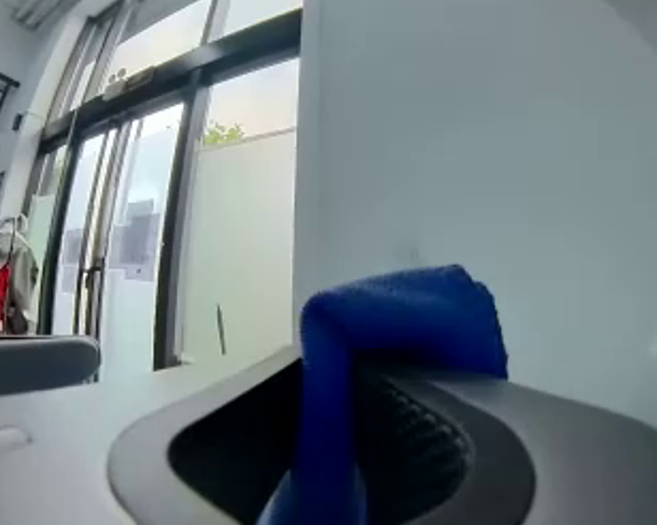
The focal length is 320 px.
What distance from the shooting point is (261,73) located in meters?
1.66

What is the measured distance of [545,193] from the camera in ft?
2.66

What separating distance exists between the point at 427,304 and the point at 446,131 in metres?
0.99

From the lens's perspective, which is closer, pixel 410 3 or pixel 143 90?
pixel 410 3

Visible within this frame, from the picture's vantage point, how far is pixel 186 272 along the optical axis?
5.632 feet

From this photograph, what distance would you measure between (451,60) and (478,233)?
0.60 meters

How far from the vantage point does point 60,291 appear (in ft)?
7.31

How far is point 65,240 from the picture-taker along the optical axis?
228.8cm

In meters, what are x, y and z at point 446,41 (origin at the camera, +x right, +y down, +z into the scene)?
(0.427, -0.763, 0.932)

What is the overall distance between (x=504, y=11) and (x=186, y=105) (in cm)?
179.6

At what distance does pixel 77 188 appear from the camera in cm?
229.9

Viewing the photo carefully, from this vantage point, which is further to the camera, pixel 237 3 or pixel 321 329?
pixel 237 3

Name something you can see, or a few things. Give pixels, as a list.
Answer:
- blue cloth (346, 440)

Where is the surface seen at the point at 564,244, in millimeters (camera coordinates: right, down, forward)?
(651, -26, 788)

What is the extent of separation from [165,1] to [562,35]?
362.6cm

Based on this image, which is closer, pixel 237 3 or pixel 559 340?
pixel 559 340

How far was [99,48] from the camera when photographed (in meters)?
2.78

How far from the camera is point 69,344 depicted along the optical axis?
0.513 feet
